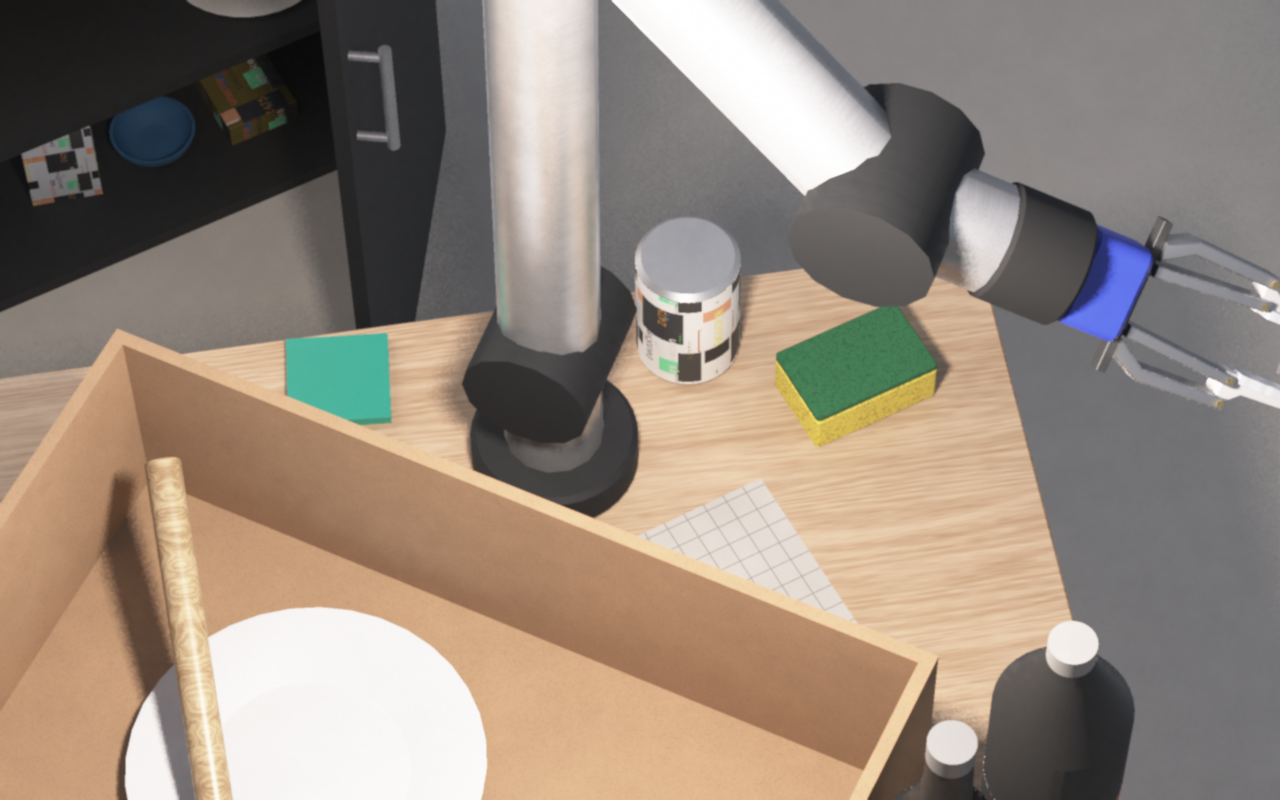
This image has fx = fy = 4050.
The physical length of the can comes to roughly 0.13 metres.
From one end to the other, the sponge at (855, 374) is roughly 0.10 metres.
For the sponge at (855, 374), the width is 0.07 metres.
